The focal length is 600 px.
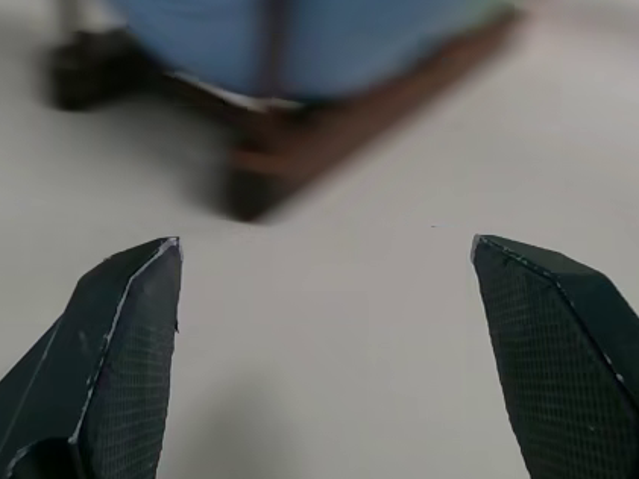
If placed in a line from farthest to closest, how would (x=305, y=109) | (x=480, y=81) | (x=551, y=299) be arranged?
(x=480, y=81) > (x=305, y=109) > (x=551, y=299)

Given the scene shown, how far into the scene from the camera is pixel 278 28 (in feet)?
0.554

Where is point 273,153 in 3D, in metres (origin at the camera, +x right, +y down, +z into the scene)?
(-0.015, -0.028, 0.190)

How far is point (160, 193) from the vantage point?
19.6 cm

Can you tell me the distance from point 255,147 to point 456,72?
12.2 centimetres

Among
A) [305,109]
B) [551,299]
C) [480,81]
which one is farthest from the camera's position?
[480,81]

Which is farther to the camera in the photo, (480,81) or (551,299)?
(480,81)

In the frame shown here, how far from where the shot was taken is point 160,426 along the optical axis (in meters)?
0.087

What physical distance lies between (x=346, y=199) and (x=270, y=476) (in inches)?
4.19

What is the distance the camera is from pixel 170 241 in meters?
0.097

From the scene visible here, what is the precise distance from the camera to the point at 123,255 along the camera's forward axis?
0.287ft

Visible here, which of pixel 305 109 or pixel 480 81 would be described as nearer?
pixel 305 109

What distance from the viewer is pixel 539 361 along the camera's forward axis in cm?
8.4

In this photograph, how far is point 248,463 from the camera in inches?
4.86

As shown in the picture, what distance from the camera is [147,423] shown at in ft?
0.260

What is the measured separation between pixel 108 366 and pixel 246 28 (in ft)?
0.446

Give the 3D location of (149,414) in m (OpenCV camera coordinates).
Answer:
(-0.023, 0.024, 0.080)

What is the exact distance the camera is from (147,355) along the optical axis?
0.082 meters

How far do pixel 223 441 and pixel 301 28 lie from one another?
0.113 meters

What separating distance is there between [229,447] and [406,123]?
0.543 feet

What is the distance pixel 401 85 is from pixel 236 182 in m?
0.086

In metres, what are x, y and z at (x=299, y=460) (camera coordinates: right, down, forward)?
(-0.004, 0.046, 0.126)
